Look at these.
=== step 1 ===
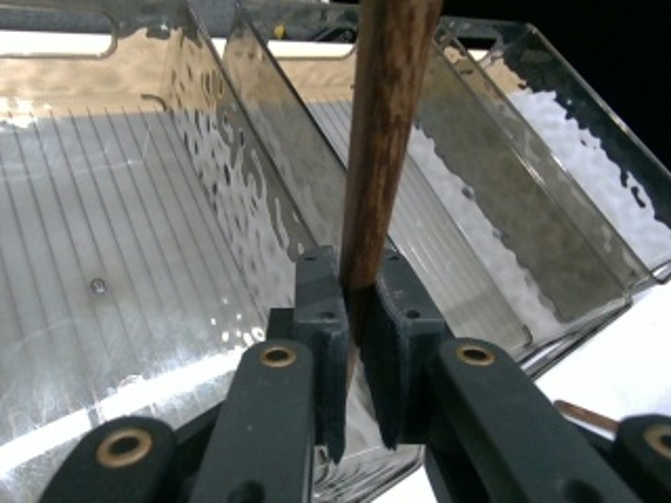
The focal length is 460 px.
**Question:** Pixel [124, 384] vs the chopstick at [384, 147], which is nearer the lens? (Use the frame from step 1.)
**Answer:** The chopstick at [384, 147].

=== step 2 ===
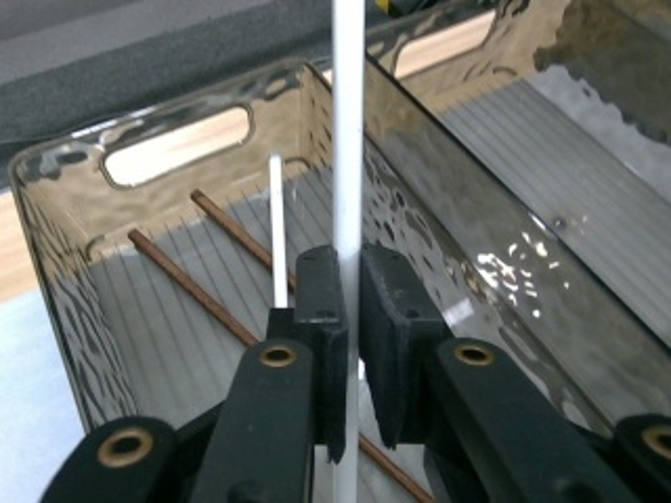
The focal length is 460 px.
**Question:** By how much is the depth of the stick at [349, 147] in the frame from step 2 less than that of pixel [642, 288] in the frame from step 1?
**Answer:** 22.0 centimetres.

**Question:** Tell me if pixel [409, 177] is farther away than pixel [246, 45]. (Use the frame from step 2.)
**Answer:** No.

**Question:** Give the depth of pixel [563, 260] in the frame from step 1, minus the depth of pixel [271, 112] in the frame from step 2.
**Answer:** 5.1 centimetres.

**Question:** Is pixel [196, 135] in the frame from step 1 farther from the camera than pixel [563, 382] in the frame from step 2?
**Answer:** Yes.

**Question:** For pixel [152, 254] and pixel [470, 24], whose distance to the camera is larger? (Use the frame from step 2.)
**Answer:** Pixel [470, 24].

